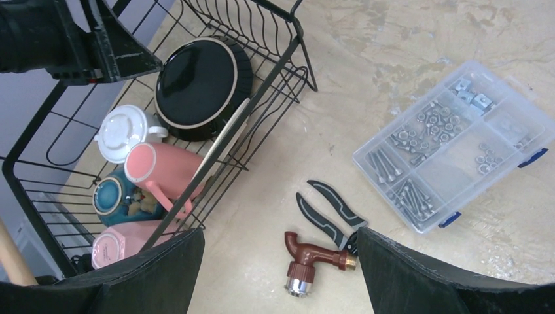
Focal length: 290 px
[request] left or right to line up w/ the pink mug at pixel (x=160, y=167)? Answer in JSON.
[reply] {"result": "left"}
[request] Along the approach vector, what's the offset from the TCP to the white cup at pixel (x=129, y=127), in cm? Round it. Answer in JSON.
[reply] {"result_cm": 32}
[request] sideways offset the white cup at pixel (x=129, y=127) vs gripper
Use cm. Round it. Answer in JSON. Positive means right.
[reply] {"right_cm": -26}
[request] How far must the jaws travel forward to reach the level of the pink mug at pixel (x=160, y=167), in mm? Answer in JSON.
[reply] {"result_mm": 201}
